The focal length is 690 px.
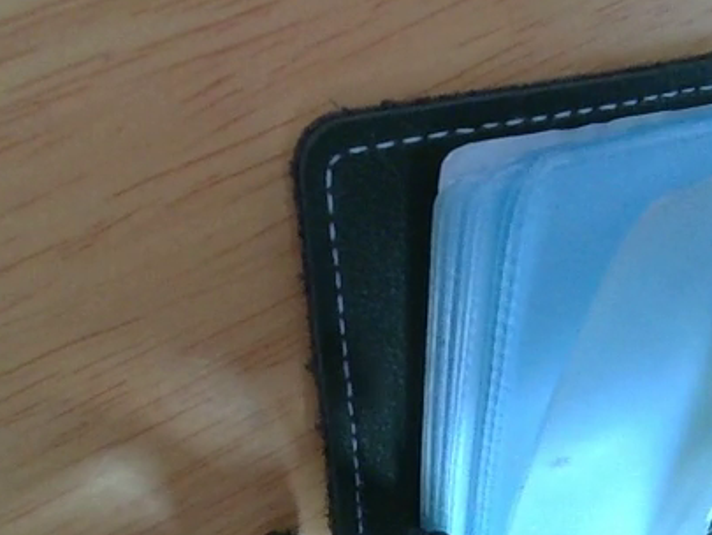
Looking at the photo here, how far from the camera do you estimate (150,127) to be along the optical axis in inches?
2.48

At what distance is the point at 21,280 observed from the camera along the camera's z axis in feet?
0.207

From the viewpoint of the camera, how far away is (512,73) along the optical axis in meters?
0.077

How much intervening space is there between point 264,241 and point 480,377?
30 mm

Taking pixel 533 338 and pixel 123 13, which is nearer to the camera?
pixel 123 13

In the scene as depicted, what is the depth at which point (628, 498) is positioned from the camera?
0.102 meters

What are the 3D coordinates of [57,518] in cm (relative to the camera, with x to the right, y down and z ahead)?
(-3.4, 2.8, 7.5)

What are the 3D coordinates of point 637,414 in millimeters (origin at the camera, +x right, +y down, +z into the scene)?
(39, 20, 93)

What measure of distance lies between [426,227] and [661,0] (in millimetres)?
39

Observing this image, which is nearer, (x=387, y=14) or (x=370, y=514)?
(x=387, y=14)

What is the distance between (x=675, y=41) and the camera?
8.6 centimetres

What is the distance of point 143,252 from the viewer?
6.7 cm

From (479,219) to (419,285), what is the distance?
0.039ft

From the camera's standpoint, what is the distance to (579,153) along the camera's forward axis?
0.238ft

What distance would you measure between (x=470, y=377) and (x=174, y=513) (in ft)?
0.130

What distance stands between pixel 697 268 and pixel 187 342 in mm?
62

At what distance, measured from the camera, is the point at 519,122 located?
7.7 centimetres

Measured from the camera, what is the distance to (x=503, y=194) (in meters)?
0.071

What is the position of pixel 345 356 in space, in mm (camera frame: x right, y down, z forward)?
(-1, 10, 80)

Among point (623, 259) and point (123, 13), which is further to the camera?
point (623, 259)
